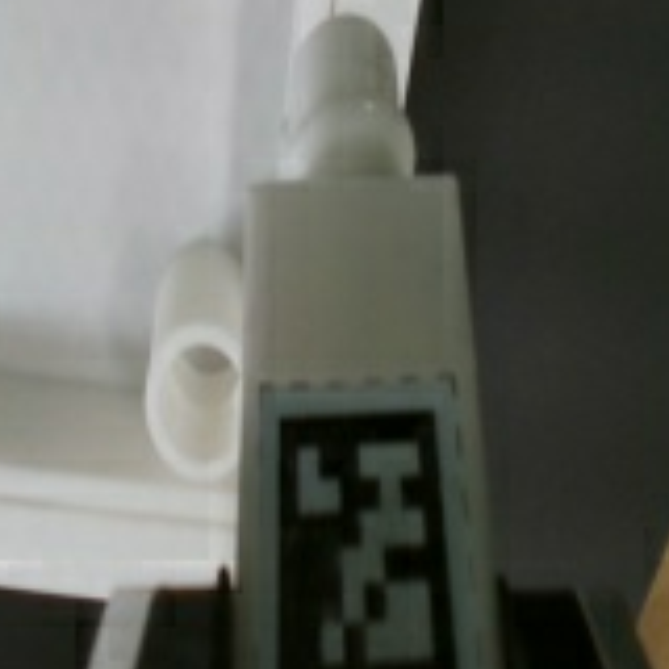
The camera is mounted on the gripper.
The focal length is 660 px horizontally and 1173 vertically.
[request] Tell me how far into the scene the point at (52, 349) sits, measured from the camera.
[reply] 0.211 m
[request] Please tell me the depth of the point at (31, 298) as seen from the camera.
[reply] 0.205 m
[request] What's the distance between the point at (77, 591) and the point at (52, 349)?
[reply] 0.045 m
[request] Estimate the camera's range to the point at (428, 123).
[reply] 0.203 m
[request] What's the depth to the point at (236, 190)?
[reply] 0.201 m
